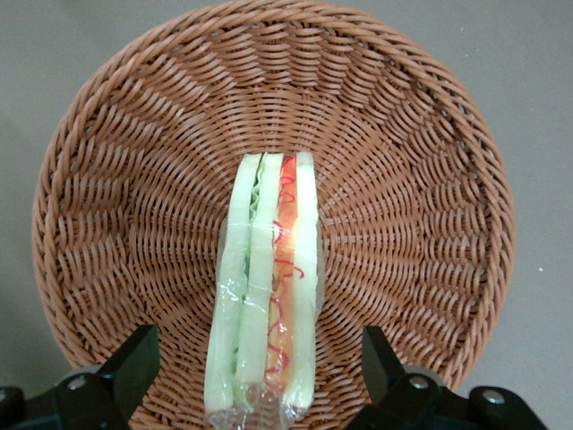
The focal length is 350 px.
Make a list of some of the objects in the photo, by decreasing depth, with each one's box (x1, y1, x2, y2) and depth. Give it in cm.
- brown wicker basket: [32, 0, 514, 429], 24.6 cm
- wrapped sandwich: [204, 152, 321, 430], 14.7 cm

